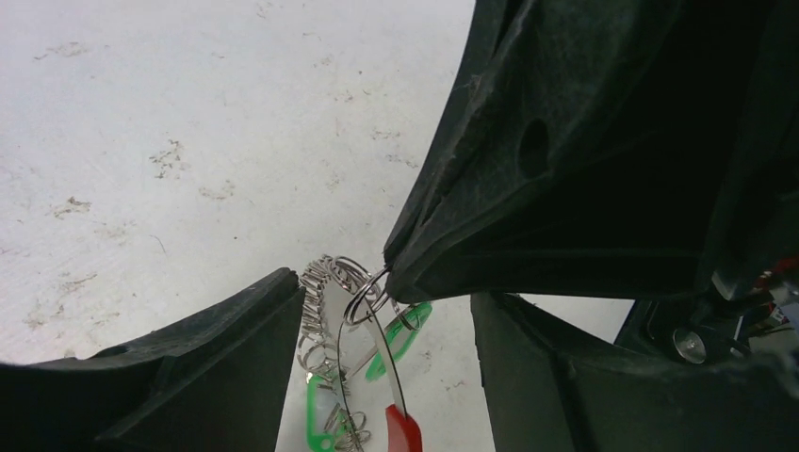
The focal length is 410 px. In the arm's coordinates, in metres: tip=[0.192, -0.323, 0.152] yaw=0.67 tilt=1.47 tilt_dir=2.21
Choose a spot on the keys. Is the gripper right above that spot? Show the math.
Keys: at (319, 406)
Spot straight below the gripper: (383, 277)
Gap right in the image ≈ -0.005 m
Gap up in the image ≈ -0.021 m
Image right, in the arm's axes = (cos(yaw), sin(yaw)) = (cos(0.67), sin(0.67)) = (0.784, 0.621)
Image up, in the arm's axes = (-sin(yaw), cos(yaw)) = (-0.621, 0.784)
Move = gap right · image right + gap up · image up = -0.005 · (0.784, 0.621) + (-0.021) · (-0.621, 0.784) = (0.009, -0.020) m
Goal = tip + move = (0.192, -0.323) + (0.009, -0.020) = (0.201, -0.343) m
Distance to move = √(0.009² + (-0.020)²) = 0.022 m
Lined up (within 0.02 m)? 0.022 ≥ 0.02, so no
